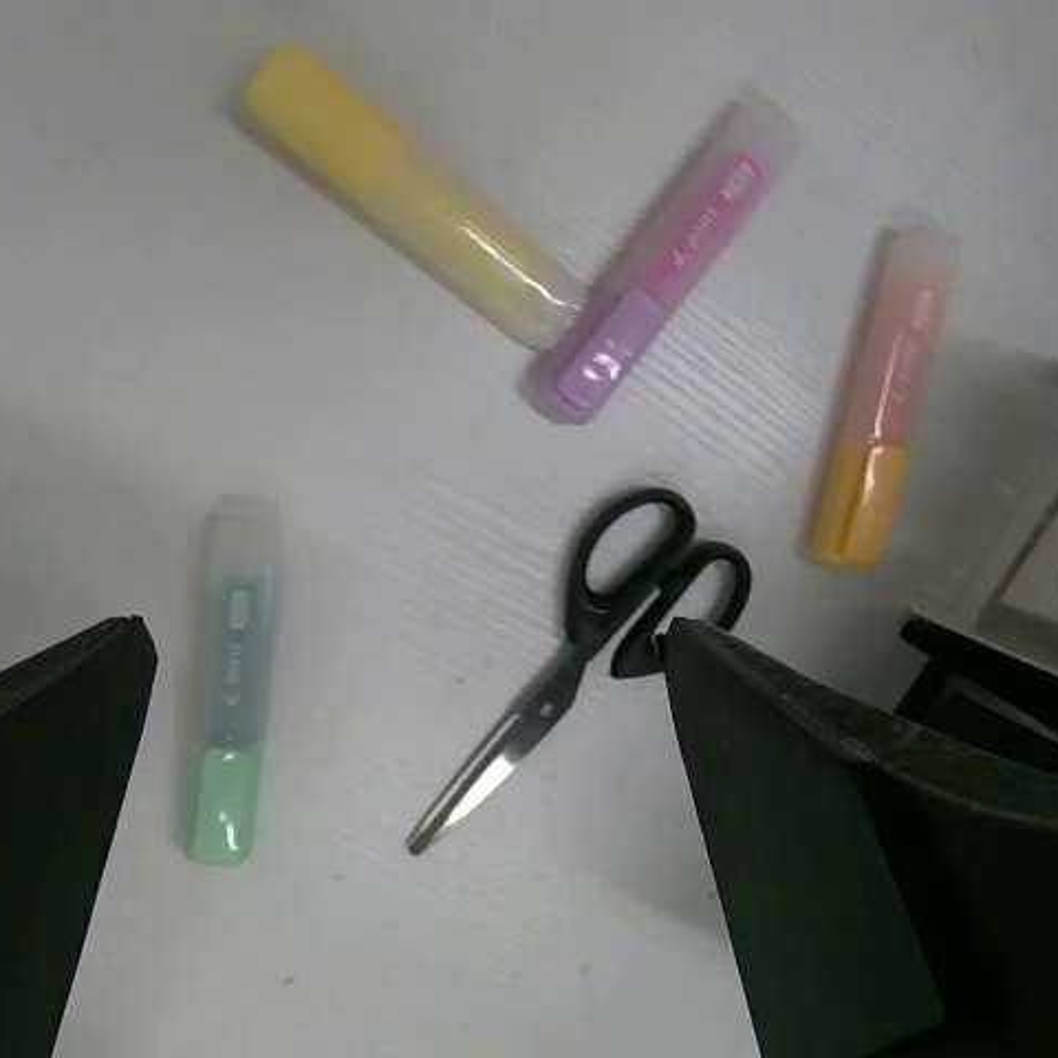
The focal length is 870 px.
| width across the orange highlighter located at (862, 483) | 2 centimetres |
